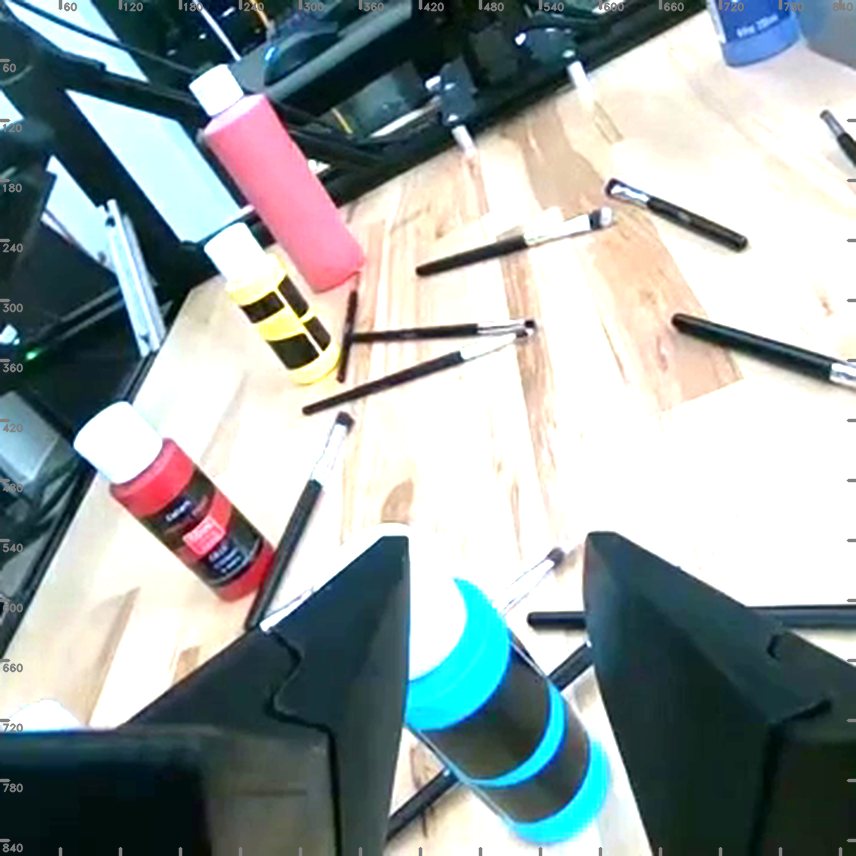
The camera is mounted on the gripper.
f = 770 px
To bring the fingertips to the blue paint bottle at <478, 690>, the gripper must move 0cm left, 6cm down and 4cm forward.
